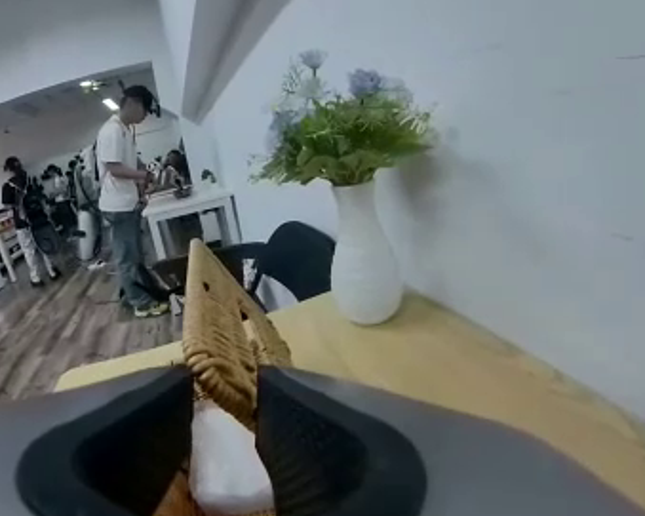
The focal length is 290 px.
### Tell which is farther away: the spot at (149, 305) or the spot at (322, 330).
the spot at (149, 305)

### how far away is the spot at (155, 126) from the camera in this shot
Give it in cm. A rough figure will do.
approx. 369 cm

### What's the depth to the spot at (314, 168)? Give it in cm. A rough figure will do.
approx. 34 cm

